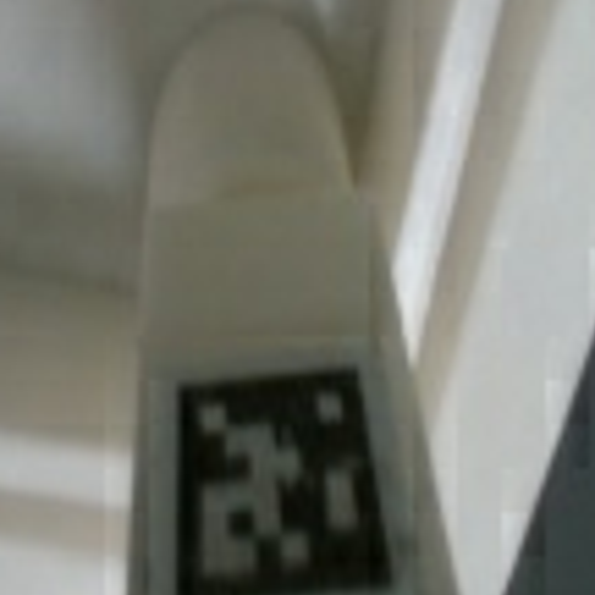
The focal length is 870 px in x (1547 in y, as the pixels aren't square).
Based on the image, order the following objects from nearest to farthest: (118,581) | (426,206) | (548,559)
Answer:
(426,206)
(118,581)
(548,559)

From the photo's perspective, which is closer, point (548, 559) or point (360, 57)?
point (360, 57)

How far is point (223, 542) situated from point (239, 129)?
52mm

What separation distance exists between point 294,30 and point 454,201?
3.2 centimetres

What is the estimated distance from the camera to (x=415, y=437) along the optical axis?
0.310 ft

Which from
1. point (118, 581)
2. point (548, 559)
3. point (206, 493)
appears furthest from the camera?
point (548, 559)

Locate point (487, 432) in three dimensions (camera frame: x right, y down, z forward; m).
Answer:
(0.031, 0.012, 0.145)

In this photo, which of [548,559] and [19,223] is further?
[548,559]

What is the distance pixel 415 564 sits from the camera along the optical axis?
0.086 m

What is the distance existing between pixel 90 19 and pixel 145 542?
69 millimetres

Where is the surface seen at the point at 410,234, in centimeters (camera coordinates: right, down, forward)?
(1.7, -0.5, 13.1)

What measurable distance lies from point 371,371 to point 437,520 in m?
0.014

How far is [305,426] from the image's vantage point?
94 mm

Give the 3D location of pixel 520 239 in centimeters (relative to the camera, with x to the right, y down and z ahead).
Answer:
(3.3, -0.5, 13.2)

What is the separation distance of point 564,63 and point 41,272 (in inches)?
3.53

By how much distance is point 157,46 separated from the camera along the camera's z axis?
142mm

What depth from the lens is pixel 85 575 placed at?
149 millimetres

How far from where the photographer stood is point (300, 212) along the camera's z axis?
0.376 ft

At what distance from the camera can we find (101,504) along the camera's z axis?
14.4 centimetres

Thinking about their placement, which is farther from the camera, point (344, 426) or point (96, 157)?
point (96, 157)

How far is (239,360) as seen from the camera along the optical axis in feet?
0.325

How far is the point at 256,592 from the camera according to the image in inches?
3.25
